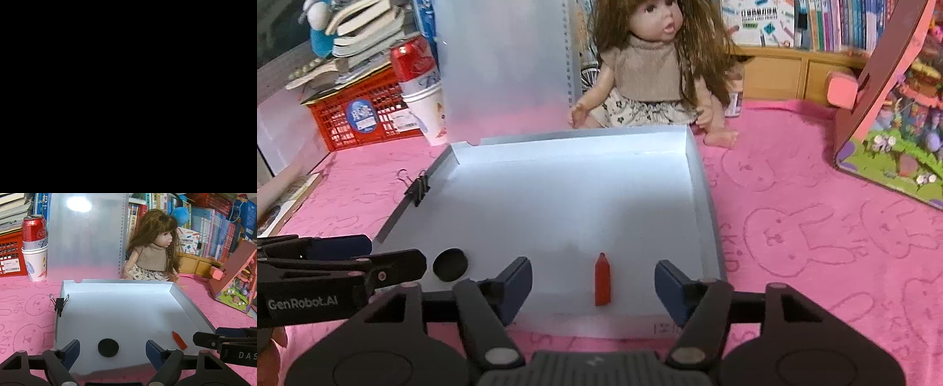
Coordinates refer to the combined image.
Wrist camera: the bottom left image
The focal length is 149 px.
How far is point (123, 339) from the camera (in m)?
0.25
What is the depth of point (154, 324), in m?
0.29
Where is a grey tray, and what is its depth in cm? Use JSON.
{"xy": [184, 298], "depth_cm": 34.8}
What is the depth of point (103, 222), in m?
0.36
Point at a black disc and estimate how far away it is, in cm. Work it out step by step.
Pixel: (108, 347)
Edges: (97, 347), (119, 347)
Size in pixels = 119 - 97 = 22 px
Physical size ≈ 3.4 cm
Depth = focal length · physical size / size in pixels = 149 · 3.4 / 22 = 23.0 cm
